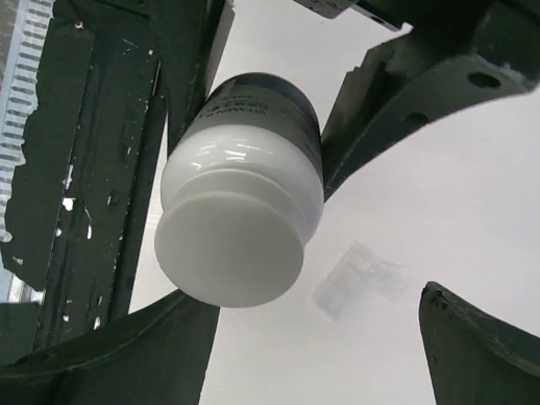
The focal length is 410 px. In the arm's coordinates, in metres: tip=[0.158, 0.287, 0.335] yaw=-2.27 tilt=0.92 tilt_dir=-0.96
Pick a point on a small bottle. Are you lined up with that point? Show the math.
Small bottle: pixel (243, 180)
Where the gripper would land if lowered vertically: (228, 254)
Gap right in the picture ≈ -0.032 m, ignoring height (the point only appears right of the landing spot because of the viewpoint)
Gap up in the picture ≈ 0.032 m
Picture right, in the arm's axes = (cos(yaw), sin(yaw)) = (cos(-2.27), sin(-2.27)) = (-0.644, -0.765)
Picture up, in the arm's axes = (-sin(yaw), cos(yaw)) = (0.765, -0.644)
Move = gap right · picture right + gap up · picture up = -0.032 · (-0.644, -0.765) + 0.032 · (0.765, -0.644) = (0.045, 0.004) m
Goal = tip + move = (0.158, 0.287) + (0.045, 0.004) = (0.203, 0.291) m
Length of the move = √(0.045² + 0.004²) = 0.045 m
Lined up (within 0.02 m)? 0.045 ≥ 0.02, so no
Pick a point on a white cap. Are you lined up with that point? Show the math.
White cap: pixel (229, 245)
Where the gripper would land if lowered vertically: (228, 254)
Gap right in the picture ≈ -0.035 m
Gap up in the picture ≈ 0.015 m
Picture right, in the arm's axes = (cos(yaw), sin(yaw)) = (cos(-2.27), sin(-2.27)) = (-0.644, -0.765)
Picture up, in the arm's axes = (-sin(yaw), cos(yaw)) = (0.765, -0.644)
Move = gap right · picture right + gap up · picture up = -0.035 · (-0.644, -0.765) + 0.015 · (0.765, -0.644) = (0.034, 0.017) m
Goal = tip + move = (0.158, 0.287) + (0.034, 0.017) = (0.192, 0.304) m
Length of the move = √(0.034² + 0.017²) = 0.038 m
Lined up (within 0.02 m)? 0.038 ≥ 0.02, so no
